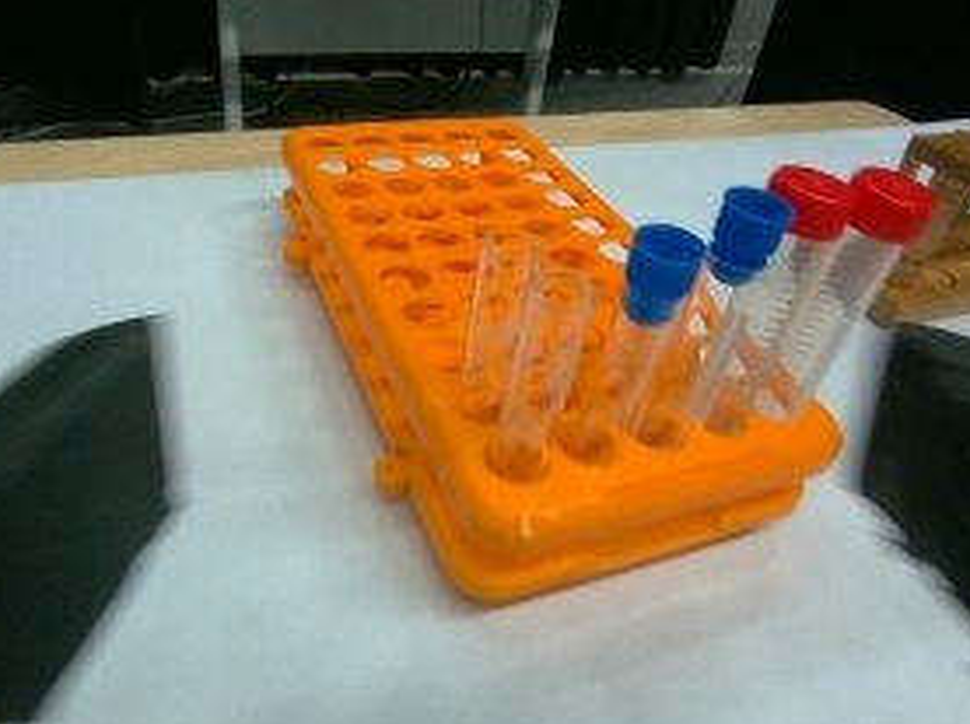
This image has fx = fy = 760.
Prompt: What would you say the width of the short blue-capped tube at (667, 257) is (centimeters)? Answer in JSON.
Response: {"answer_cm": 1.5}

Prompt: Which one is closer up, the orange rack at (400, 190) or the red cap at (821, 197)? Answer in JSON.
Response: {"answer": "red cap"}

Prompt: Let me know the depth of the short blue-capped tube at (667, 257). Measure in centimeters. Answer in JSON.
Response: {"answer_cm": 17.1}

